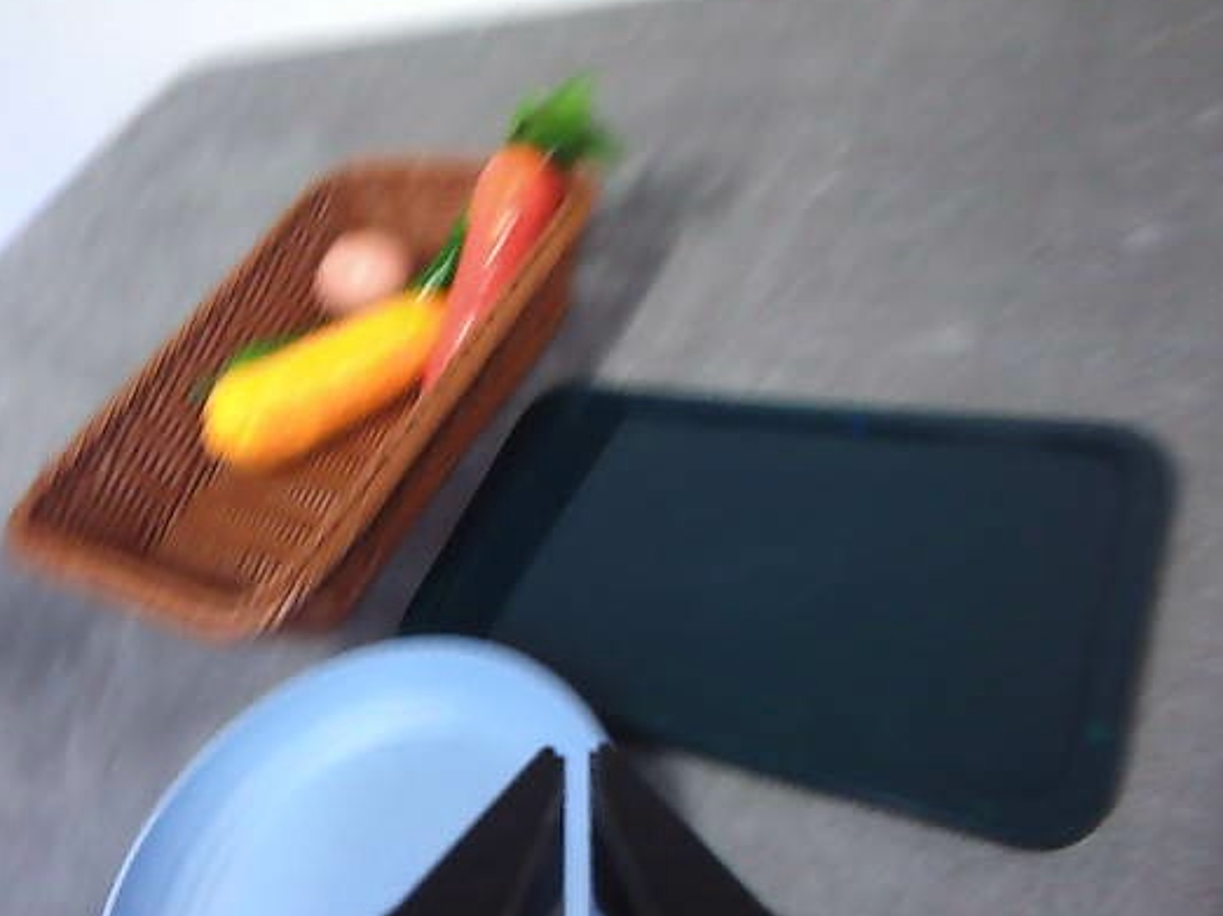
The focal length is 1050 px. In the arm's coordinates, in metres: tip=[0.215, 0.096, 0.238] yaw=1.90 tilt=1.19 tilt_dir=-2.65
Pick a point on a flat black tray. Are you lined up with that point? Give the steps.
Flat black tray: at (814, 584)
Spot straight below the gripper: below the picture
Error right in the picture ≈ 0.014 m
Error up in the picture ≈ 0.187 m
Picture right, in the arm's axes = (cos(yaw), sin(yaw)) = (cos(1.90), sin(1.90)) = (-0.323, 0.946)
Picture up, in the arm's axes = (-sin(yaw), cos(yaw)) = (-0.946, -0.323)
Move = error right · picture right + error up · picture up = 0.014 · (-0.323, 0.946) + 0.187 · (-0.946, -0.323) = (-0.181, -0.047) m
Goal = tip + move = (0.215, 0.096) + (-0.181, -0.047) = (0.034, 0.049) m
Distance to move = √((-0.181)² + (-0.047)²) = 0.187 m
Lined up (within 0.02 m)? 0.187 ≥ 0.02, so no
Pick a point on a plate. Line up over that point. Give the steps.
Plate: at (331, 856)
Spot straight below the gripper: below the picture
Error right in the picture ≈ -0.177 m
Error up in the picture ≈ 0.123 m
Picture right, in the arm's axes = (cos(yaw), sin(yaw)) = (cos(1.90), sin(1.90)) = (-0.323, 0.946)
Picture up, in the arm's axes = (-sin(yaw), cos(yaw)) = (-0.946, -0.323)
Move = error right · picture right + error up · picture up = -0.177 · (-0.323, 0.946) + 0.123 · (-0.946, -0.323) = (-0.059, -0.207) m
Goal = tip + move = (0.215, 0.096) + (-0.059, -0.207) = (0.156, -0.111) m
Distance to move = √((-0.059)² + (-0.207)²) = 0.215 m
Lined up before moving (within 0.02 m)? 0.215 ≥ 0.02, so no
